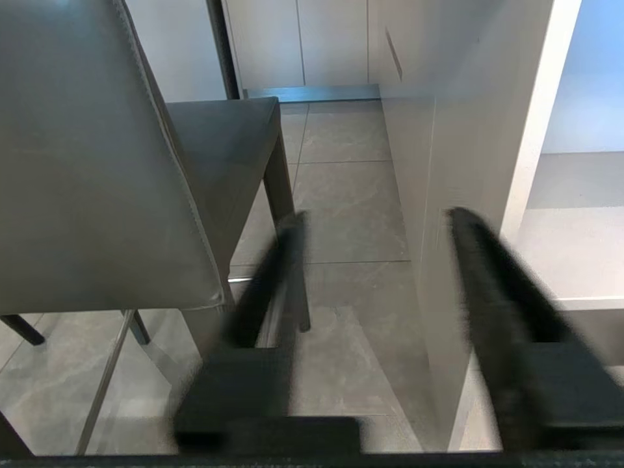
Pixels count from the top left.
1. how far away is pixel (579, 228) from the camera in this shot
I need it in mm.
498 mm
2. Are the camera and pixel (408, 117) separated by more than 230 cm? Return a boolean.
false
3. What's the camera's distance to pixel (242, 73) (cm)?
205.1 cm
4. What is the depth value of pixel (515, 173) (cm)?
32.4 cm
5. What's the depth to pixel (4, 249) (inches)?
13.1 in
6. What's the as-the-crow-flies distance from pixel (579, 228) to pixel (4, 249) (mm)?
593 mm
